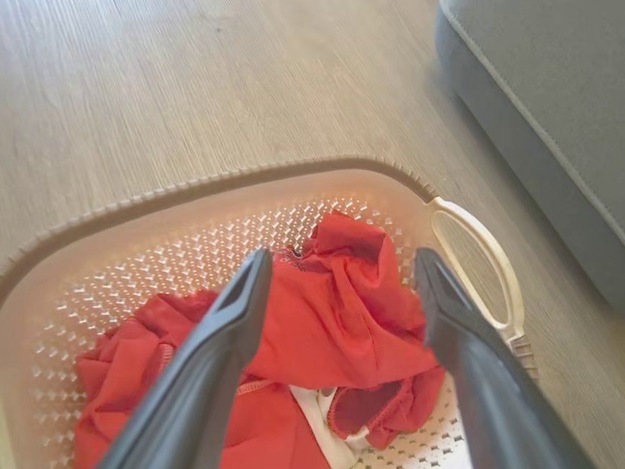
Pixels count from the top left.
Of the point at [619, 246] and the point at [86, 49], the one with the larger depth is the point at [86, 49].
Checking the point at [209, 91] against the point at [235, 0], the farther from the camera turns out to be the point at [235, 0].
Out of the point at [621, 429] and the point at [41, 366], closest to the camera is the point at [41, 366].
